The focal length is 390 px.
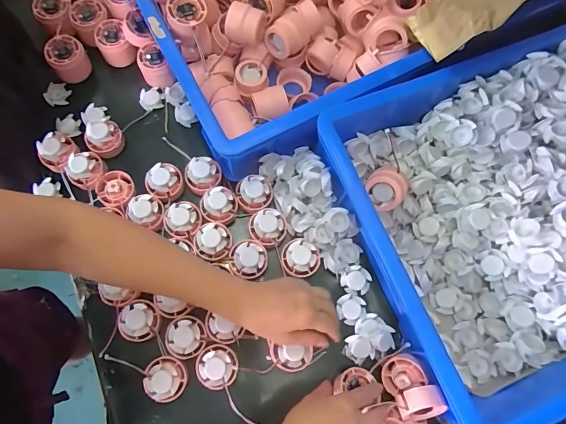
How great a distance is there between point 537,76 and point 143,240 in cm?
52.5

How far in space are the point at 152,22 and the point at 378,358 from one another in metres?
0.544

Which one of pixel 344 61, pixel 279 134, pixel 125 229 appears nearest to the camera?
pixel 125 229

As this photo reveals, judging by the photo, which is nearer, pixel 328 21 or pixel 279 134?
pixel 279 134

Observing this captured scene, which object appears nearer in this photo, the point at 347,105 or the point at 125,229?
the point at 125,229

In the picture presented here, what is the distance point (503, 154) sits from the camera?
0.537 meters

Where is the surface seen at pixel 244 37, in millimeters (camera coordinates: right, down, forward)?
(-58, -262, 583)

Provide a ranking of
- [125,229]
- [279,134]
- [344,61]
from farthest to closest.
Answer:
[344,61]
[279,134]
[125,229]

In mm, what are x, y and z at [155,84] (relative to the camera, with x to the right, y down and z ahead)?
(-205, -205, 617)

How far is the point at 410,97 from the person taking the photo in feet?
1.779

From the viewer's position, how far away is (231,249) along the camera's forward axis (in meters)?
0.548

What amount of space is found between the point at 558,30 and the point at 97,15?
674mm

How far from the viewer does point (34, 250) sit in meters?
0.336

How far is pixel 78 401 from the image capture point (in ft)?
3.630

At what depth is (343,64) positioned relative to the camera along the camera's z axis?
592 millimetres

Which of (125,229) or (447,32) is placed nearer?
(125,229)

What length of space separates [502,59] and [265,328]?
46.7cm

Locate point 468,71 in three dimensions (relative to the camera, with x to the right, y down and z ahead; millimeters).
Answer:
(240, -182, 528)

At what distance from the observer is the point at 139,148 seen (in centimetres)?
63.7

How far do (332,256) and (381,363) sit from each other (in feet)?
0.499

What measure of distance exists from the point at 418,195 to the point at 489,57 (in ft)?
0.656

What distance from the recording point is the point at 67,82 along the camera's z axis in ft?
1.996

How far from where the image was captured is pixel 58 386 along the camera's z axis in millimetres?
1107
